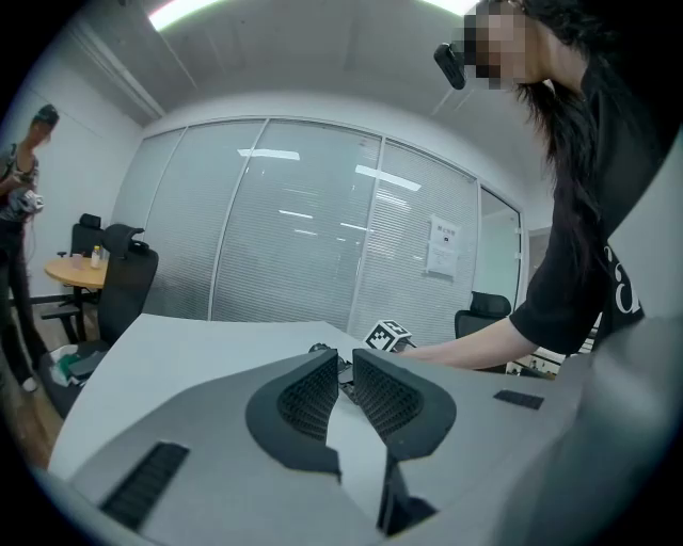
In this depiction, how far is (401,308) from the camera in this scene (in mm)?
1180

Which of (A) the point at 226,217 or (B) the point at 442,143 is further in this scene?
(B) the point at 442,143

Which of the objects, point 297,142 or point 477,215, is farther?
point 477,215

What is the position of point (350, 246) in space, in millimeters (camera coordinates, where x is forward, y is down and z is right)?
(1145, -182, 59)

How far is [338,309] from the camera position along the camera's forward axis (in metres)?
1.133

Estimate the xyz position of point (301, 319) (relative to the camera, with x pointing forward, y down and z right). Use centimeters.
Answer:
(110.5, 33.9, -29.1)

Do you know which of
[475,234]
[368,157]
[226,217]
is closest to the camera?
[226,217]

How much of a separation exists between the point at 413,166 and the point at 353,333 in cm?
148.6

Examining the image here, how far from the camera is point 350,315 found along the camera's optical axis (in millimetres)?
1132

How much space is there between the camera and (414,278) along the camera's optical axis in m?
1.193

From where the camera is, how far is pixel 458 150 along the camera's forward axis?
1.269 meters

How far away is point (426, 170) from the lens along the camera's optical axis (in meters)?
1.217

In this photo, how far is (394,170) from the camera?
46.62 inches

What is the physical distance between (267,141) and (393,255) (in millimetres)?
1422

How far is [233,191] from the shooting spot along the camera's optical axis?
3.413 ft

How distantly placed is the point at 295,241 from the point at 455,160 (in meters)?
1.777

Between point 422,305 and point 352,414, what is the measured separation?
3.547ft
